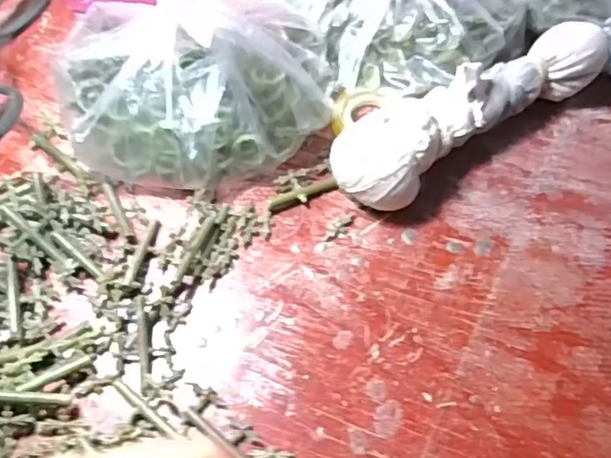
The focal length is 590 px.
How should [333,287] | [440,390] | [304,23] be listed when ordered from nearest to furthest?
[440,390], [333,287], [304,23]

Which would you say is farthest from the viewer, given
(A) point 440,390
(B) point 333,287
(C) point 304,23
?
(C) point 304,23

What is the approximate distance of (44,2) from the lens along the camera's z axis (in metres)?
0.404

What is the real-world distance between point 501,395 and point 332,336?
83 mm

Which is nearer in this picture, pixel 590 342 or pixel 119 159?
pixel 590 342

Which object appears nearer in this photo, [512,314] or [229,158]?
[512,314]

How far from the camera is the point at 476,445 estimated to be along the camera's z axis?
0.830ft

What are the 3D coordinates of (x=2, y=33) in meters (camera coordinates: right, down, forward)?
(-0.190, -0.120, 0.391)

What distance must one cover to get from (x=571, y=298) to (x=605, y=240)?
40 millimetres

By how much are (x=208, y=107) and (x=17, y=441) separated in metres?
0.179

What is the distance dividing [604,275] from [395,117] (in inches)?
5.25

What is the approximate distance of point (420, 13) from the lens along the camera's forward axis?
1.120ft

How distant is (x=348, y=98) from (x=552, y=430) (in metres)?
0.208

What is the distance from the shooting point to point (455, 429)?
10.08 inches

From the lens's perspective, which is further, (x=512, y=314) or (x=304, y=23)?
(x=304, y=23)

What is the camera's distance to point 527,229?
312mm

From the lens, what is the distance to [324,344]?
0.915ft

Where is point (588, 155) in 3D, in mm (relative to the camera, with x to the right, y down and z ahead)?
(160, -39, 339)

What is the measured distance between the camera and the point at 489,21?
1.105 ft

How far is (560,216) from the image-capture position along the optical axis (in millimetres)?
316

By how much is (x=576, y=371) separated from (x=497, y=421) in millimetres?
46

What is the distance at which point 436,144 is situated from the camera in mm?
308

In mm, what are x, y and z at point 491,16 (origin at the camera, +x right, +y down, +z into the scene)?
(103, -114, 340)
